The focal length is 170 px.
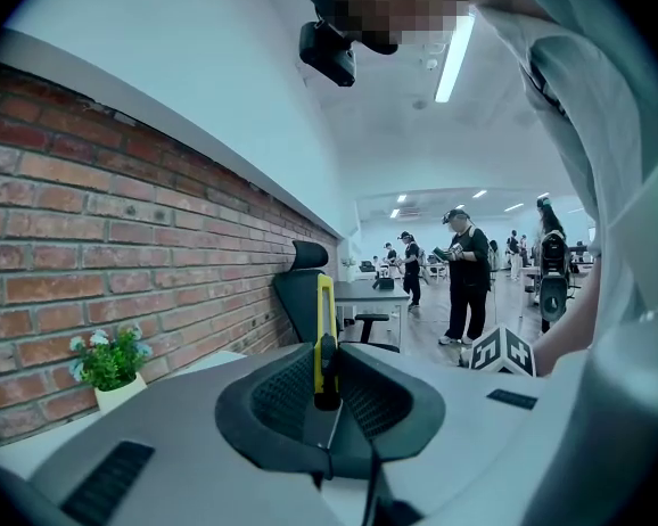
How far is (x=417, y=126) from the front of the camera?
243.5 centimetres

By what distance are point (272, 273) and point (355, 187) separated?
100.79 inches

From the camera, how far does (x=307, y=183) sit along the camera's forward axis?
4.043 feet

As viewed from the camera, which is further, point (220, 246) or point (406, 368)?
point (220, 246)

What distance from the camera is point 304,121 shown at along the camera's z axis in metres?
1.26

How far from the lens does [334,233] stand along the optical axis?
232.3 cm

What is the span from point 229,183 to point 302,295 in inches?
28.54

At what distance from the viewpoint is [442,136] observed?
236.5 centimetres

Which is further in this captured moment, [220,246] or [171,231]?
[220,246]

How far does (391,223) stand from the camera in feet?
16.03

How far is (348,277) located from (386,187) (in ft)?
5.66

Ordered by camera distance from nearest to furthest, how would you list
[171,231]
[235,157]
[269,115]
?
[171,231] → [235,157] → [269,115]

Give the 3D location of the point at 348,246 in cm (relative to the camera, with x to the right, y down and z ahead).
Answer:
(34.0, -28.2, 290.9)

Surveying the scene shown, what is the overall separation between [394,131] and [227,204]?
3.32 meters

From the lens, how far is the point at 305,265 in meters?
1.07

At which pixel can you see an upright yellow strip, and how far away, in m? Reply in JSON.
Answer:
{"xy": [322, 329], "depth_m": 0.116}

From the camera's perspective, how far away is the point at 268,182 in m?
0.76

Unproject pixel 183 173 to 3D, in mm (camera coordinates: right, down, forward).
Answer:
(-477, -296, 427)
